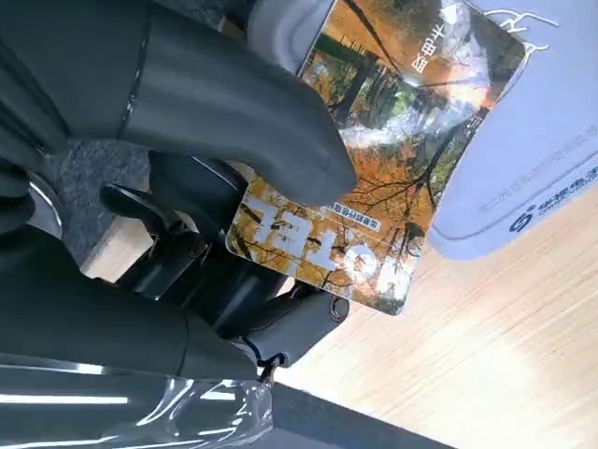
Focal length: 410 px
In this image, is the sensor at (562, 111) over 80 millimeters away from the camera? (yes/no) yes
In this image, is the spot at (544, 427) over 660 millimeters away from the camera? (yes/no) no
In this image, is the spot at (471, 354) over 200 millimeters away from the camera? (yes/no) yes
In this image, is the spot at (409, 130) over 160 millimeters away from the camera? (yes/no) no
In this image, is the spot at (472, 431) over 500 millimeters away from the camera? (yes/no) no
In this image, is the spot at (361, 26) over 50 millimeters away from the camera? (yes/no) yes
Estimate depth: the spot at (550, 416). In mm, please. 313 millimeters
